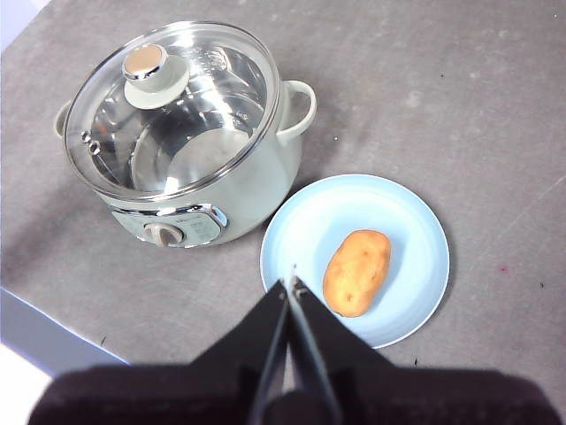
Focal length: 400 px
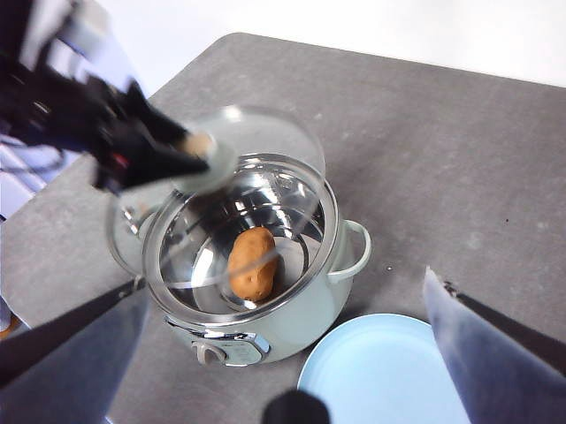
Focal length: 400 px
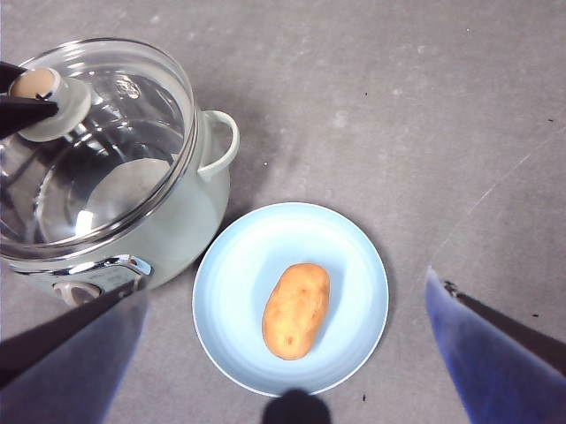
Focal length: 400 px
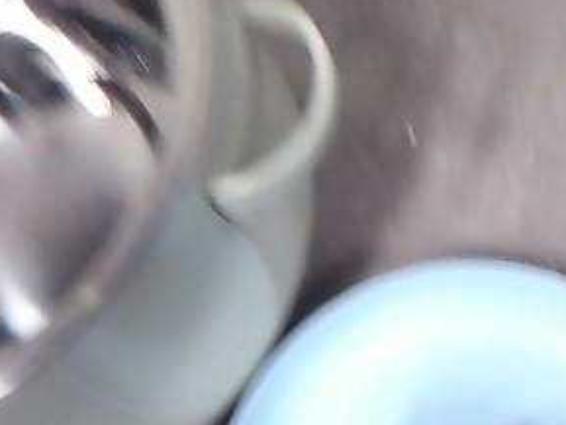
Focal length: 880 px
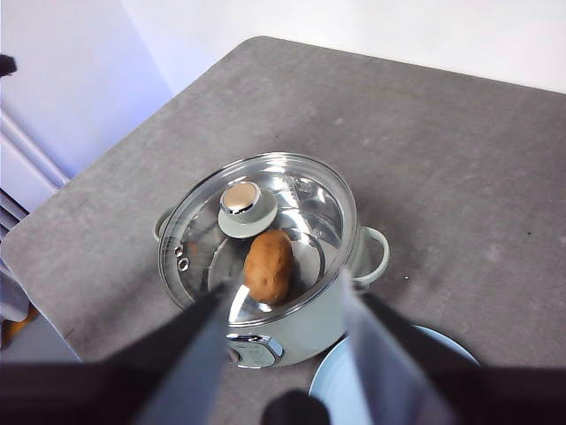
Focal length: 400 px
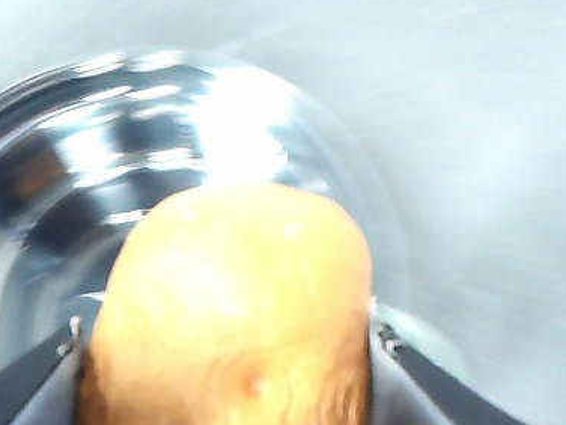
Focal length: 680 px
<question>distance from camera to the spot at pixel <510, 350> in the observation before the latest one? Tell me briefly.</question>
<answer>Roughly 45 cm from the viewpoint.</answer>
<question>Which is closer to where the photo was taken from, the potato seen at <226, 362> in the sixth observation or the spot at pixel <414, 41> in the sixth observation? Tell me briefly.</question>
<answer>That would be the potato seen at <226, 362> in the sixth observation.</answer>
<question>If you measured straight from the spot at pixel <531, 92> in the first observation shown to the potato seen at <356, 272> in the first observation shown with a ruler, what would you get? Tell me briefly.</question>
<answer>34 cm</answer>
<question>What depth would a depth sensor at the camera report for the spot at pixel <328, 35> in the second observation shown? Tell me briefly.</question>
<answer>89 cm or so.</answer>
